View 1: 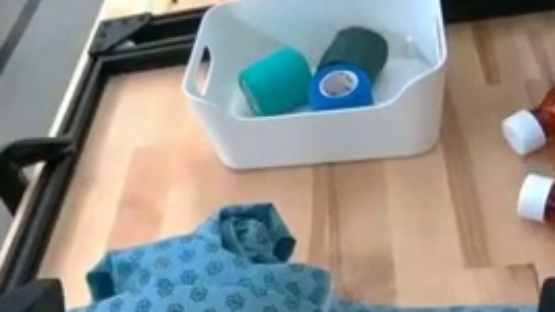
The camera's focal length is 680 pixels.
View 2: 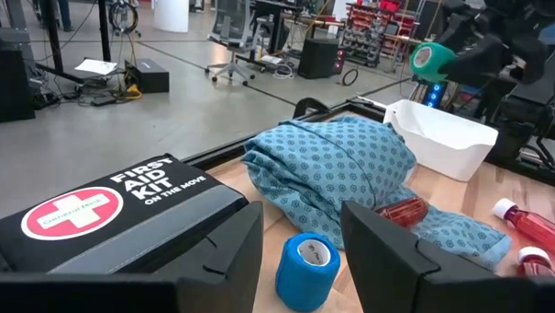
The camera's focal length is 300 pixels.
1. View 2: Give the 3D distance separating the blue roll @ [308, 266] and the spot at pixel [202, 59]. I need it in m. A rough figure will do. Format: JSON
{"result_m": 4.57}
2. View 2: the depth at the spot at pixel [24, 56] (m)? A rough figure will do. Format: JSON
{"result_m": 2.09}
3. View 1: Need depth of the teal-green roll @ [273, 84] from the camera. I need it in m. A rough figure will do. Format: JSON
{"result_m": 0.55}
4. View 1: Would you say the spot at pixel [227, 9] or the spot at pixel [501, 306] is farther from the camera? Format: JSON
{"result": "spot at pixel [227, 9]"}
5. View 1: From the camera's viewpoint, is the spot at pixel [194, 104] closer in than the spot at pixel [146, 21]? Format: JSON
{"result": true}
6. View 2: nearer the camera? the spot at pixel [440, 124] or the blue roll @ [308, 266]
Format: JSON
{"result": "blue roll @ [308, 266]"}
